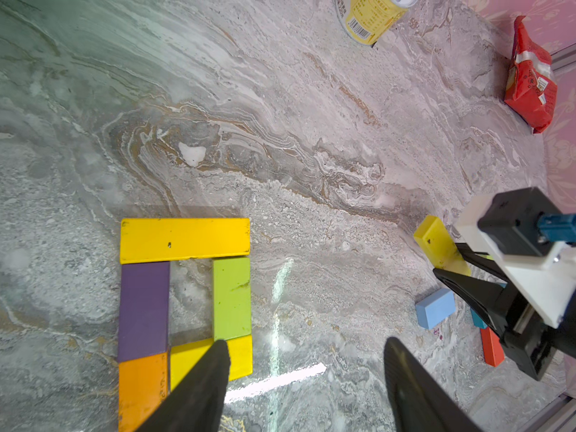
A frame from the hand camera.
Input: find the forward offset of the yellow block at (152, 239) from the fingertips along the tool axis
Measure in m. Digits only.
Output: 0.086
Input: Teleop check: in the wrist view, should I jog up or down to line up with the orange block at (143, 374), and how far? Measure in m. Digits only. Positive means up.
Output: -0.081
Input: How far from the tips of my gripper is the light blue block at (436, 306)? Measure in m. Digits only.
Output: 0.284
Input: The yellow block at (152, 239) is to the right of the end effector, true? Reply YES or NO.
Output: NO
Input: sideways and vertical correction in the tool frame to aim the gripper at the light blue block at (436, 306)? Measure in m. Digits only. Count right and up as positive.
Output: (0.168, -0.157)
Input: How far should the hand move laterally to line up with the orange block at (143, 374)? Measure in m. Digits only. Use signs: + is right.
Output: -0.113
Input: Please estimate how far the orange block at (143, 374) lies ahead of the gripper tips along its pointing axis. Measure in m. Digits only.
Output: 0.040
